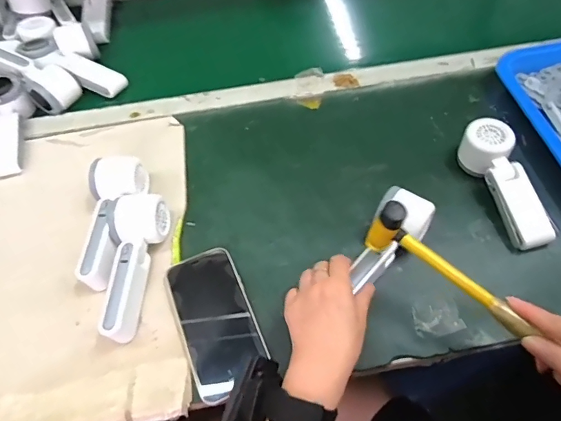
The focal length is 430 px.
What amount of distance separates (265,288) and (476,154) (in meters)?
0.307

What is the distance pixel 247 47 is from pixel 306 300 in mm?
784

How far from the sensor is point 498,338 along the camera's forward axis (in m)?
0.430

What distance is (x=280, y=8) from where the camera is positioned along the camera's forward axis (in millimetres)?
1237

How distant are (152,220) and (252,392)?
0.241 metres

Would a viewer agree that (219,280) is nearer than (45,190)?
Yes

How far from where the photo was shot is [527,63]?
0.617 metres

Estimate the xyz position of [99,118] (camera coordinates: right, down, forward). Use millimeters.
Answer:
(-272, -138, 661)

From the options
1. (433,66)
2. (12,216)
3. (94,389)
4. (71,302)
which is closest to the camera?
(94,389)

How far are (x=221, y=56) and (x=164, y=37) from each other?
0.128 metres

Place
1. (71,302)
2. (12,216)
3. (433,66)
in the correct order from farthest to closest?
1. (433,66)
2. (12,216)
3. (71,302)

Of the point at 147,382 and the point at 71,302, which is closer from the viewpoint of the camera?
the point at 147,382

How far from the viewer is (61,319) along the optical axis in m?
0.486

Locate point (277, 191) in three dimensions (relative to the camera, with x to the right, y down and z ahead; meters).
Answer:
(-0.004, -0.025, 0.560)

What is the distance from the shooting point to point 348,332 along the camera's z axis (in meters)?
0.376

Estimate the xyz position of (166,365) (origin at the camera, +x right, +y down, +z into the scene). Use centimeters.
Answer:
(-11.8, 16.2, 45.5)

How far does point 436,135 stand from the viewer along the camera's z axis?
59.0 cm

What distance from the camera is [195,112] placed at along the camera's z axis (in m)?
0.646

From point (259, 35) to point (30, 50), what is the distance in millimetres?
592

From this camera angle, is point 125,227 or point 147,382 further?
point 125,227

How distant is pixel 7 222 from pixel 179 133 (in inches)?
9.66

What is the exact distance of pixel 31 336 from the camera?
47.5cm

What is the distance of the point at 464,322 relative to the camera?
0.449m
